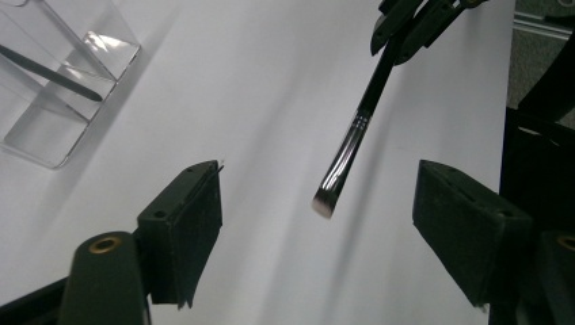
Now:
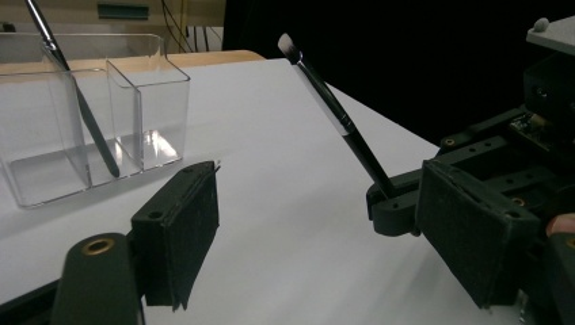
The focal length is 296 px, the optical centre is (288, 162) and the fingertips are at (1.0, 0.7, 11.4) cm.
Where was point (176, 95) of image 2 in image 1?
out of view
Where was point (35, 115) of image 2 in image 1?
out of view
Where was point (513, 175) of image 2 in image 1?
out of view
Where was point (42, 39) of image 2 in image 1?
out of view
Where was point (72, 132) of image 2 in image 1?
[20, 82]
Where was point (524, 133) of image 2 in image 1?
out of view
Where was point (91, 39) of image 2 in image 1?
out of view
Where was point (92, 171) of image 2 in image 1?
[76, 107]
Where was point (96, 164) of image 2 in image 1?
[73, 99]
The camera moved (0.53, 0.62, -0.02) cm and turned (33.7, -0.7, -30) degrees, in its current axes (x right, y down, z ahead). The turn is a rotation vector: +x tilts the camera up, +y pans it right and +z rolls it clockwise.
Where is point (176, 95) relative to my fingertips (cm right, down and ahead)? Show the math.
Same point in image 1: out of view, so can't triangulate
Depth by eye ≈ 24.1 cm
Right of the camera = (x - centre x) · depth / focal length = (176 - 288) · 24.1 / 296 = -9.1 cm
Down from the camera = (y - centre y) · depth / focal length = (95 - 162) · 24.1 / 296 = -5.5 cm
From the fingertips = (right, down, depth) - fingertips = (-9.1, -5.5, 24.1) - (1.0, 0.7, 11.4) = (-10.1, -6.2, 12.7) cm
Would closing now pinch that exact spot? no
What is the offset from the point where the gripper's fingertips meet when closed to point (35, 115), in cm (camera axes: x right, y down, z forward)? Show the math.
Same point in image 1: out of view, so can't triangulate
Depth by eye ≈ 17.6 cm
Right of the camera ≈ -15.2 cm
Down from the camera ≈ -2.8 cm
From the fingertips = (right, down, depth) - fingertips = (-15.2, -2.8, 17.6) - (1.0, 0.7, 11.4) = (-16.2, -3.5, 6.2) cm
Would closing now pinch that exact spot? no
